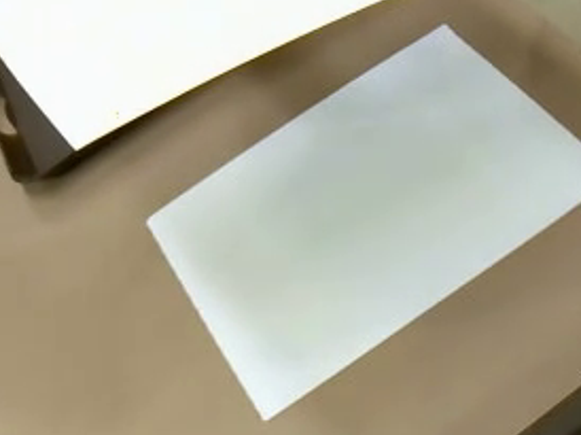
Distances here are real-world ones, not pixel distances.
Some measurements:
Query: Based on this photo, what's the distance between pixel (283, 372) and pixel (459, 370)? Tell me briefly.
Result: Best guess: 0.117 metres.
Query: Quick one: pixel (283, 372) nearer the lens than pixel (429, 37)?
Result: yep
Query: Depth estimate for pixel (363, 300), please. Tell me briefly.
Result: Approximately 0.514 metres.
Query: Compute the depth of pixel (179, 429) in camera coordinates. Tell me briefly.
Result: About 0.504 metres.
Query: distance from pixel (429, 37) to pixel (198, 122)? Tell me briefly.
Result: 0.210 metres or so.
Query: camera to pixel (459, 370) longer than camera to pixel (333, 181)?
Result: nope
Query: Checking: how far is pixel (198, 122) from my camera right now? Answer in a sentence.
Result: The camera is 0.663 metres from pixel (198, 122).
